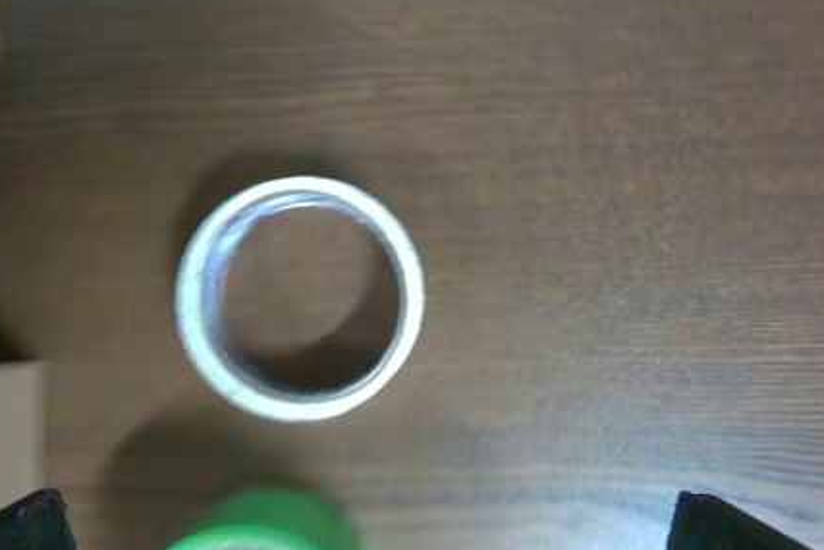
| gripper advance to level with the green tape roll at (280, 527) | 9.4 cm |
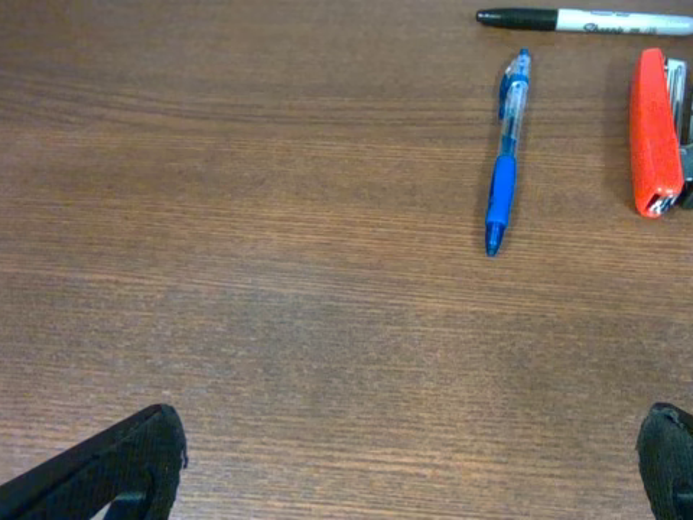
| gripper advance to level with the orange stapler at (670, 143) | 15.8 cm |
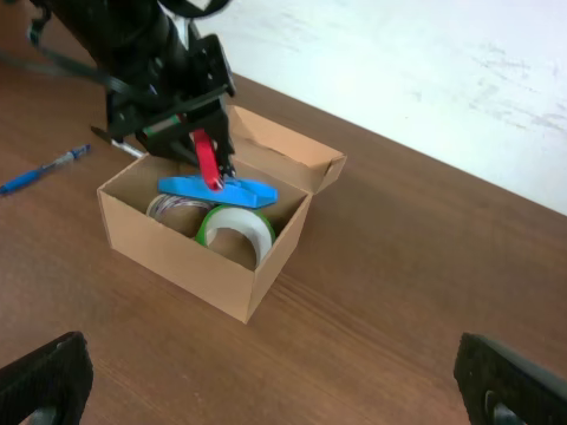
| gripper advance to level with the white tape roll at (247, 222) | 34.2 cm |
